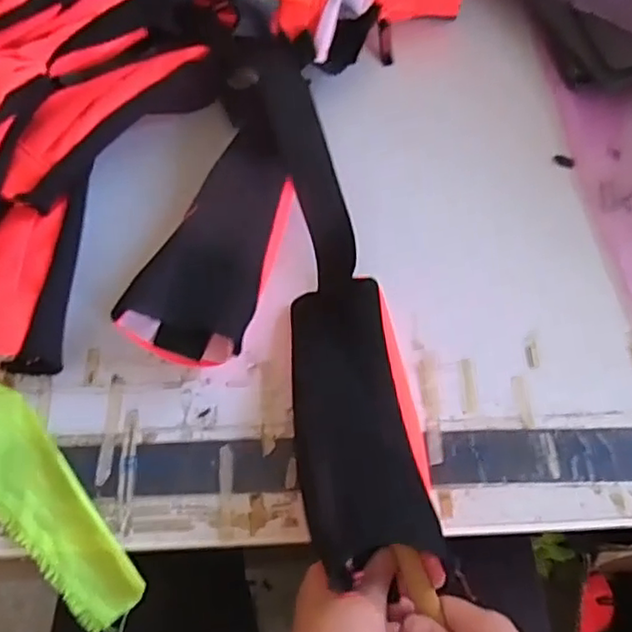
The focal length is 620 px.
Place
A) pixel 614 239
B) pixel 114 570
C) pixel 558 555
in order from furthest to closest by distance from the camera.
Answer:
pixel 558 555, pixel 614 239, pixel 114 570

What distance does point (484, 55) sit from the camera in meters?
0.62

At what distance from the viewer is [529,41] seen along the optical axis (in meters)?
0.61

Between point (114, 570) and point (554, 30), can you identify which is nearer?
point (114, 570)

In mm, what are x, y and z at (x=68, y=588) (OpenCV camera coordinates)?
(-164, 181, 415)

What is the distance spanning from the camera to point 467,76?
24.36 inches

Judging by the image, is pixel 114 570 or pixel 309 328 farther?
pixel 309 328

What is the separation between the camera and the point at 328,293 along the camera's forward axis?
49.8 centimetres

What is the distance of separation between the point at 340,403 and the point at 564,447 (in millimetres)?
170

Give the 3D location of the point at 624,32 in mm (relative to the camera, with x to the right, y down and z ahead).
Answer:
(282, -259, 571)

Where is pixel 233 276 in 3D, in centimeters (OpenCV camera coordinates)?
(-6.4, -3.0, 48.1)

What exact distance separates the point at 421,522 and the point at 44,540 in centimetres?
25.8

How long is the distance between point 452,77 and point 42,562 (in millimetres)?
553

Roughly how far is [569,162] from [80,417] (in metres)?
0.47

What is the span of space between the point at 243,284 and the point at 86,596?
24.0 centimetres

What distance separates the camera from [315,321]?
1.590ft

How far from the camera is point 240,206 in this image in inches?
19.33

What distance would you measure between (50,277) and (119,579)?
22.3 cm

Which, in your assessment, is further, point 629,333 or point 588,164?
point 588,164

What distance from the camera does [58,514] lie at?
43.6 cm

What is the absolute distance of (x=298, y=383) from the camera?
46.0 centimetres

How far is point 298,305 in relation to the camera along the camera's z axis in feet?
1.65

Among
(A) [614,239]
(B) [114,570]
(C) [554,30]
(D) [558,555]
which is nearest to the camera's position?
(B) [114,570]
